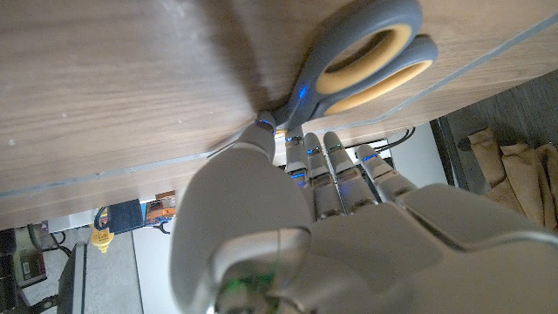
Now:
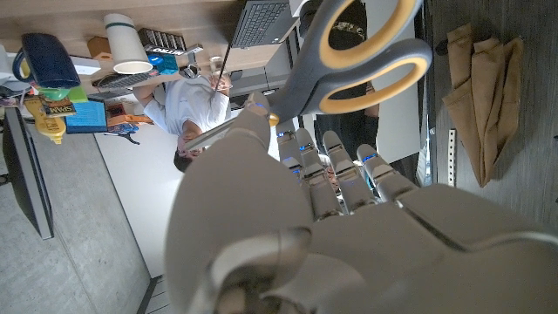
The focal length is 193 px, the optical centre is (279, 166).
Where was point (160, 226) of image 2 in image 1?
out of view
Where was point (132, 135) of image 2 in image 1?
[164, 225]
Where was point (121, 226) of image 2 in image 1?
out of view
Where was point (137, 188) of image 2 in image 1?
[159, 280]
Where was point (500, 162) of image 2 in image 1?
out of view
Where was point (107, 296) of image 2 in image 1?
out of view
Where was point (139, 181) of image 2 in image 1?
[162, 273]
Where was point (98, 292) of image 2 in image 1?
out of view
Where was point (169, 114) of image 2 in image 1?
hidden
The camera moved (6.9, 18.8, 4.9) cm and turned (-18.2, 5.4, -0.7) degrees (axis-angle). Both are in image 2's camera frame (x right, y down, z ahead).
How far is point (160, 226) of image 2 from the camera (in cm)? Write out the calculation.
Match in image 1: out of view, so can't triangulate
Estimated depth ≈ 208.5 cm
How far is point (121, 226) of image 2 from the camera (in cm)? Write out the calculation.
Match in image 1: out of view, so can't triangulate
Estimated depth ≈ 188.3 cm
